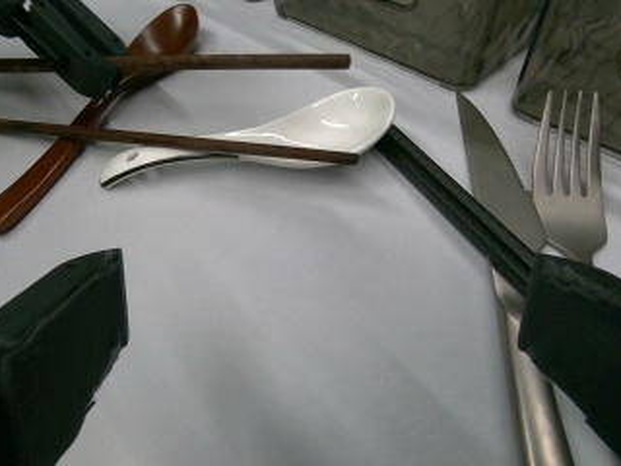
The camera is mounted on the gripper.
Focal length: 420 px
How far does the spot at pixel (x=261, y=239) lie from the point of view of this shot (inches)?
Somewhere near 6.5 in.
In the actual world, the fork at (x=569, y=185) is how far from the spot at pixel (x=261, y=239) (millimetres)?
It comes to 120 mm.
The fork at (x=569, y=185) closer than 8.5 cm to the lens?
No
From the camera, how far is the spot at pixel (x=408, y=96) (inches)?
Its depth is about 8.4 in.
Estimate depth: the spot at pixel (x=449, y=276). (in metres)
The depth is 0.149 m.
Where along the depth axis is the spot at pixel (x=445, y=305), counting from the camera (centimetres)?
Somewhere near 14.2 cm.
